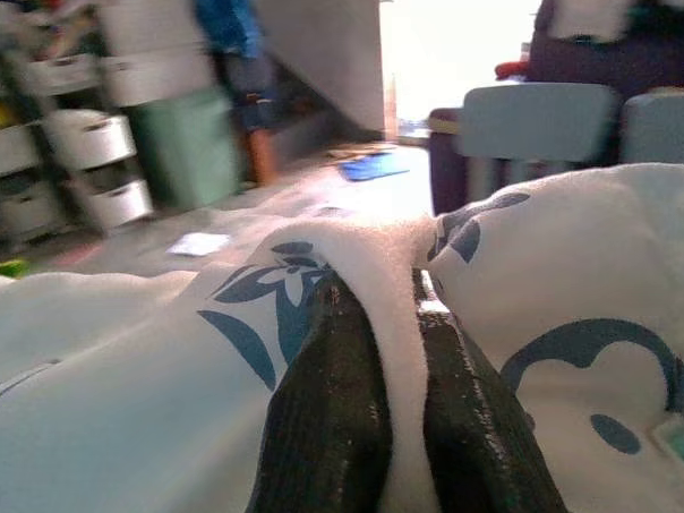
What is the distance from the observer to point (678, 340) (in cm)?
9.6

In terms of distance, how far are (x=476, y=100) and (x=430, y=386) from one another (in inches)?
42.33

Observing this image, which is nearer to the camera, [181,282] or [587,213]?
[587,213]

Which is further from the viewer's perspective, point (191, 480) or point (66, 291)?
point (66, 291)

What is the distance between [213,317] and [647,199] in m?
0.104

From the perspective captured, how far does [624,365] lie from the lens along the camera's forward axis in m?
0.094

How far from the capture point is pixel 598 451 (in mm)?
86

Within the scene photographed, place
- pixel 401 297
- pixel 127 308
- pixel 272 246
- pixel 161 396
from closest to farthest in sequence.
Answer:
1. pixel 401 297
2. pixel 161 396
3. pixel 272 246
4. pixel 127 308

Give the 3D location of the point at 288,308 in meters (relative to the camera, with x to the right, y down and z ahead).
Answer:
(-0.012, 0.012, 0.103)

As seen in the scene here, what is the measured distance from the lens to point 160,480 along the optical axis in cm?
8.3

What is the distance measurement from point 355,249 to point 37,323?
12.0 cm

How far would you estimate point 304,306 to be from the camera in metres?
0.102

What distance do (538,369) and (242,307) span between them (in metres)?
0.066

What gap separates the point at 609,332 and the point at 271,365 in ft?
0.234

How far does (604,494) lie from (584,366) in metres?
0.025

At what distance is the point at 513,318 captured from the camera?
9.7 cm

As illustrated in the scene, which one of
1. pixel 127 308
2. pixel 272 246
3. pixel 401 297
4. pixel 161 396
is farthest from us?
pixel 127 308

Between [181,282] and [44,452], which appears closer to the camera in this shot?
[44,452]

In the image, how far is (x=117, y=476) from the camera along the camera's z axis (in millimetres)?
86

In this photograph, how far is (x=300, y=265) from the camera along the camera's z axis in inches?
4.34

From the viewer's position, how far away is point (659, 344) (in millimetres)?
95

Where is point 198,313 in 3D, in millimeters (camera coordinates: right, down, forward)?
(-35, 14, 111)

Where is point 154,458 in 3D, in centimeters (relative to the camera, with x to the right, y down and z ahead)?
(-3.6, 3.8, 8.7)
